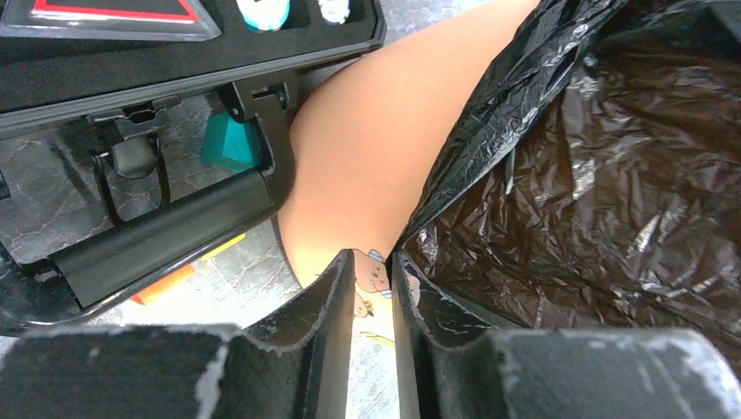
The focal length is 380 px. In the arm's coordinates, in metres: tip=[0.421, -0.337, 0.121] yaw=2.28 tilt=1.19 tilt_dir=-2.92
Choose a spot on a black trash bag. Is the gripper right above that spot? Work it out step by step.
Black trash bag: at (570, 262)
Going straight down, the gripper lands at: (371, 257)
Offset right in the picture ~ 0.003 m
Offset up in the picture ~ 0.000 m
Picture right, in the arm's axes = (cos(yaw), sin(yaw)) = (cos(2.28), sin(2.28)) = (-0.651, 0.759)
Picture up, in the arm's axes = (-sin(yaw), cos(yaw)) = (-0.759, -0.651)
Move = offset right * picture right + offset up * picture up = 0.003 * (-0.651, 0.759) + 0.000 * (-0.759, -0.651) = (-0.002, 0.002) m
Target = tip + move = (0.421, -0.337) + (-0.002, 0.002) = (0.419, -0.335) m
Length of the move = sqrt((-0.002)**2 + 0.002**2) = 0.003 m
Lined up (within 0.02 m)? 0.003 < 0.02, so yes
